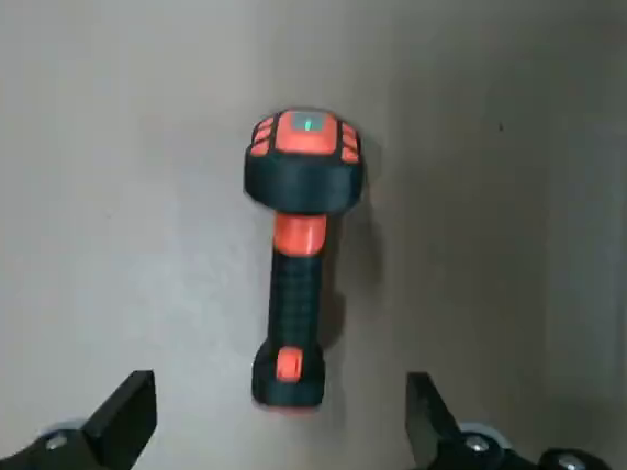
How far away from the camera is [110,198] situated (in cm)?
31.6

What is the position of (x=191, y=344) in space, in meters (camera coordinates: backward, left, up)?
(-0.329, 0.095, -0.085)

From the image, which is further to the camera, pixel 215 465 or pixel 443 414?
pixel 215 465

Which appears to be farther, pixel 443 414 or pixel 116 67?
pixel 116 67

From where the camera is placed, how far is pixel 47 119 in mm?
309

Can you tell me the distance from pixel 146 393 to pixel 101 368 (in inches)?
9.01

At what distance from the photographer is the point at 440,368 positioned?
33.5 centimetres

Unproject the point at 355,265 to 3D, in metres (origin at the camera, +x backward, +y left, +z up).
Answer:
(-0.325, -0.032, -0.023)

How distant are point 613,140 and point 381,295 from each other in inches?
8.15

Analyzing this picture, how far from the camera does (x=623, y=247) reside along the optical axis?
0.327 m

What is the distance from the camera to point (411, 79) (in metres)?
0.311

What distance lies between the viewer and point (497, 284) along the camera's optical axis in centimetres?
32.8

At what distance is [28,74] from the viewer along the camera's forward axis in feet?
1.001

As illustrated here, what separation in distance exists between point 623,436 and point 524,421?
8.2cm

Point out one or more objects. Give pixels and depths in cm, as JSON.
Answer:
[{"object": "table", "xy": [86, 137], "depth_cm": 31.1}, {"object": "barcode scanner", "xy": [299, 258], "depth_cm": 25.2}]

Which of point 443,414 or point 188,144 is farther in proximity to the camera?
point 188,144

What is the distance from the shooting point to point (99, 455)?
10.7 centimetres

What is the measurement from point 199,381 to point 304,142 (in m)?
0.208
